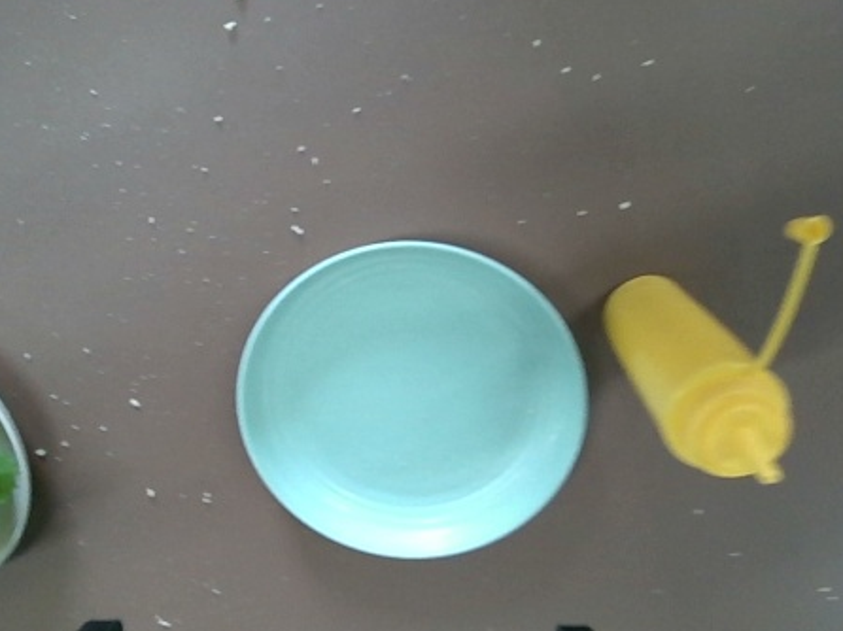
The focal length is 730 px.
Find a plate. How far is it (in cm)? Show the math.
Pixel: (414, 390)
Opposite edges: (237, 400), (586, 400)
Apparent size = 586 - 237 = 349 px
True size: about 19.9 cm
Distance = focal length * true size / apparent size = 730 * 19.9 / 349 = 41.6 cm
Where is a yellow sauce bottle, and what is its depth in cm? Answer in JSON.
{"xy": [713, 395], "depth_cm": 27.6}
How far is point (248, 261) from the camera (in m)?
0.417
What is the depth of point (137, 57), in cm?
38.0
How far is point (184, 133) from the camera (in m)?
0.393
